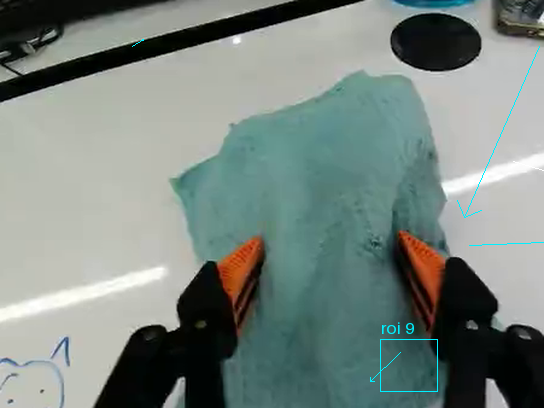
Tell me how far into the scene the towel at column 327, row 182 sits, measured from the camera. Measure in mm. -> 180 mm
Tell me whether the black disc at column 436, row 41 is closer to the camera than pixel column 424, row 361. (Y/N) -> N
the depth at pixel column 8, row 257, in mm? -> 263 mm
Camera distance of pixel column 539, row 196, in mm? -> 177 mm
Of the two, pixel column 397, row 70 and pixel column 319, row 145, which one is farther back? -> pixel column 397, row 70
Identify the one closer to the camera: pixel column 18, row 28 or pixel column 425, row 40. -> pixel column 425, row 40
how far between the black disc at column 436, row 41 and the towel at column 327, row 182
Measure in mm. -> 214 mm
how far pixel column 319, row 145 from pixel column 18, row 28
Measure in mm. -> 418 mm
